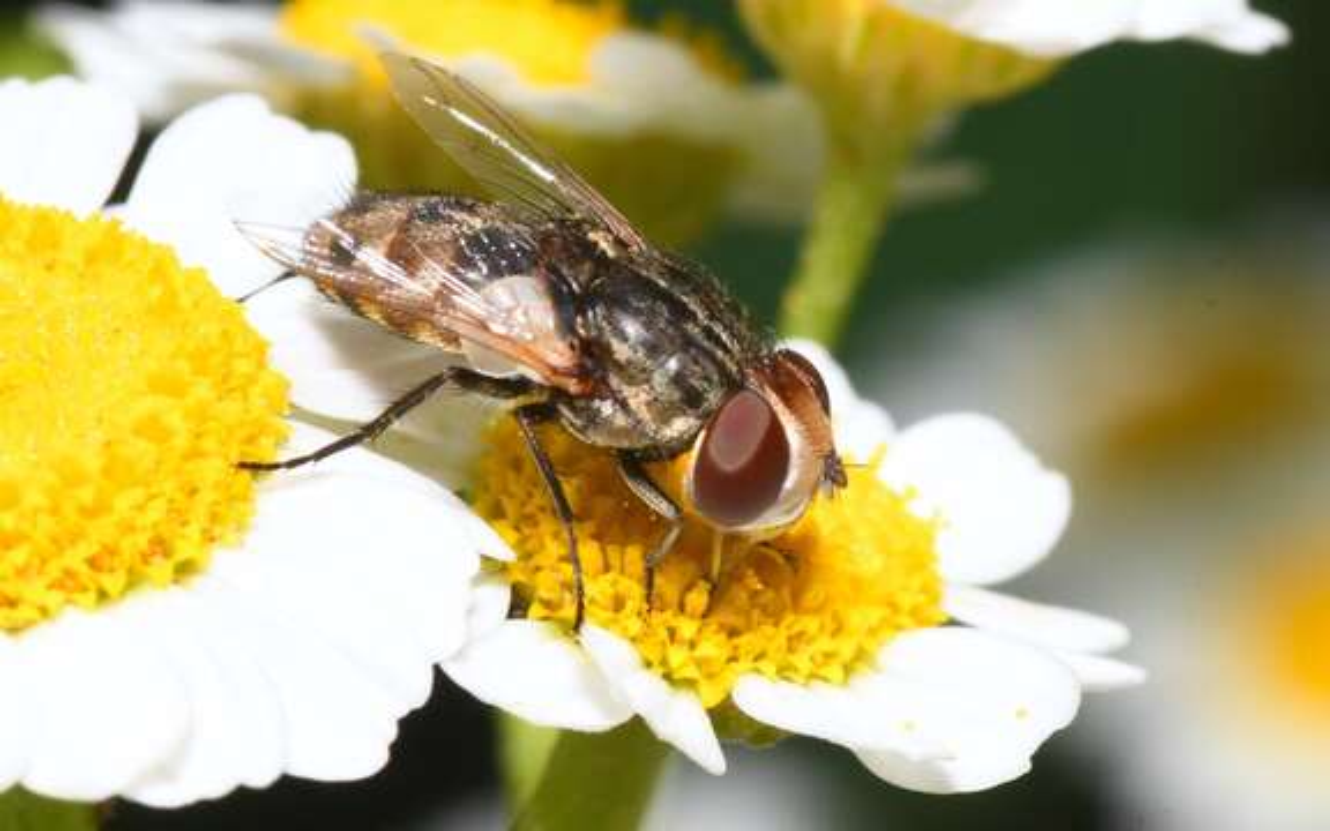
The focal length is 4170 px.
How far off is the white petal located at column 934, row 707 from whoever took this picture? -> 6.1 cm.
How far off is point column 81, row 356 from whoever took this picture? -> 5.9 cm.
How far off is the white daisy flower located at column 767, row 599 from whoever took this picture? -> 6.1 cm.
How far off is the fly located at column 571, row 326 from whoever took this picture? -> 6.1 cm.
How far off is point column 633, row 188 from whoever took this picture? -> 8.0 cm.
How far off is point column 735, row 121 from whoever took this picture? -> 8.1 cm.
